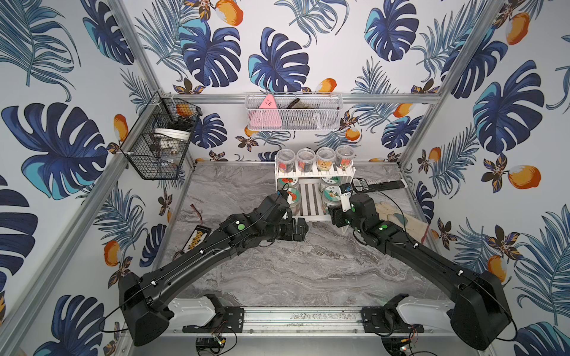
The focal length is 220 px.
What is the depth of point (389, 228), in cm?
60.2
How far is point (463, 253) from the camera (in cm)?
84.2
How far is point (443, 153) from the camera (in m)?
0.958
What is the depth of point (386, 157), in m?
1.274
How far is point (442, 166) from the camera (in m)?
0.961
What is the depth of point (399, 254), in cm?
54.9
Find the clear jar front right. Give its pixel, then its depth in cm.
(326, 156), 79.5 cm
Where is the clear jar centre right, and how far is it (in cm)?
(345, 154), 79.8 cm
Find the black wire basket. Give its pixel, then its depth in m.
(163, 144), 0.926 m
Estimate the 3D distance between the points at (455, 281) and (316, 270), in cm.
50.7
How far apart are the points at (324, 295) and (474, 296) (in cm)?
49.8
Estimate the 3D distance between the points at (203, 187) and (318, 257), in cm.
67.2
